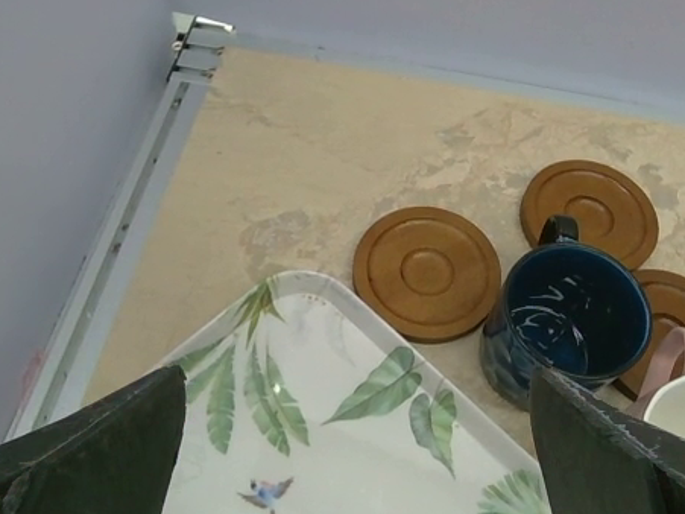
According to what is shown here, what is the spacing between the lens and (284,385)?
0.394 meters

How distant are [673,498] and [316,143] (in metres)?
0.452

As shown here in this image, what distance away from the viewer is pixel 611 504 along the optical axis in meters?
0.092

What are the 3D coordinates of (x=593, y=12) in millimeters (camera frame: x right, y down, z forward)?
(212, -206, 491)

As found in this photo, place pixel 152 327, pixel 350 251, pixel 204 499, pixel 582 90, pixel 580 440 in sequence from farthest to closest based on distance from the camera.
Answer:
pixel 582 90, pixel 350 251, pixel 152 327, pixel 204 499, pixel 580 440

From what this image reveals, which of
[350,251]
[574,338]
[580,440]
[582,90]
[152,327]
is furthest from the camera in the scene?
[582,90]

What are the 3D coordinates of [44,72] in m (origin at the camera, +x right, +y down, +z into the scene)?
(-0.199, -0.123, 0.415)

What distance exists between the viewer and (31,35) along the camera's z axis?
0.397m

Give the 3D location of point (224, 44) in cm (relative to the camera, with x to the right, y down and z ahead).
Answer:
(-11.0, -19.8, 57.3)

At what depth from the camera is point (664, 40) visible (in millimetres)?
497

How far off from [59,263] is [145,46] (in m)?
0.210

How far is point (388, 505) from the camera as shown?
1.165ft

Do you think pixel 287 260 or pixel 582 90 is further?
pixel 582 90

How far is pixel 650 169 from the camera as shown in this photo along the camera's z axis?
0.494m

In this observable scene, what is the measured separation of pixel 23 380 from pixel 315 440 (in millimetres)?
214

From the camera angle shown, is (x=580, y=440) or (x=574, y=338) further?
(x=574, y=338)

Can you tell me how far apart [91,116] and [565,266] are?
0.368 metres

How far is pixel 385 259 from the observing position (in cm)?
43.7

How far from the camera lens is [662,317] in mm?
419

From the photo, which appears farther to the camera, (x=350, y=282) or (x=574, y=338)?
(x=350, y=282)

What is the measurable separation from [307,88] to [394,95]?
77 millimetres

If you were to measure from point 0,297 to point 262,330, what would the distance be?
0.553 feet

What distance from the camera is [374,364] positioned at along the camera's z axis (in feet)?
1.316
